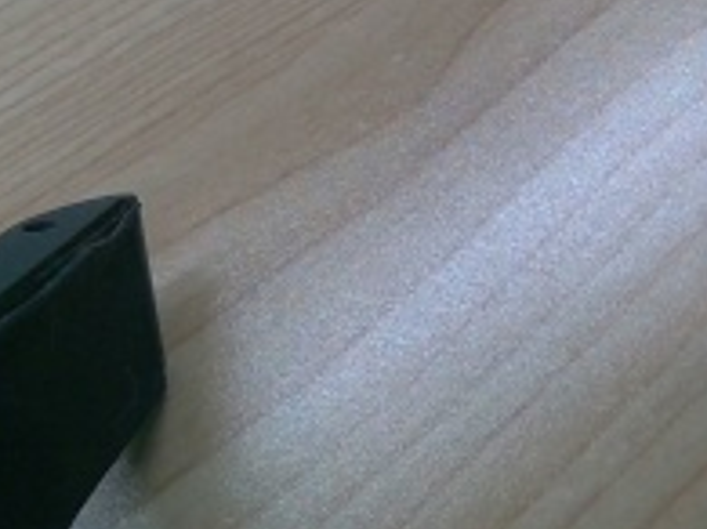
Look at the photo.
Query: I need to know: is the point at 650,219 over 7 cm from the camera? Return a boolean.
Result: true
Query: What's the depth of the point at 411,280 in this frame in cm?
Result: 10.1 cm
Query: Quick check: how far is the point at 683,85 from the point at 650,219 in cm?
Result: 2.1 cm
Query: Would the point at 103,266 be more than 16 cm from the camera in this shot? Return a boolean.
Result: false
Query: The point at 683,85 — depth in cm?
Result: 10.4 cm
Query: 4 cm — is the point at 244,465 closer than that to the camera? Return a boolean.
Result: false
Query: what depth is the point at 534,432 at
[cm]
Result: 9.2 cm
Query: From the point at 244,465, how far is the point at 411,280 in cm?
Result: 2.9 cm
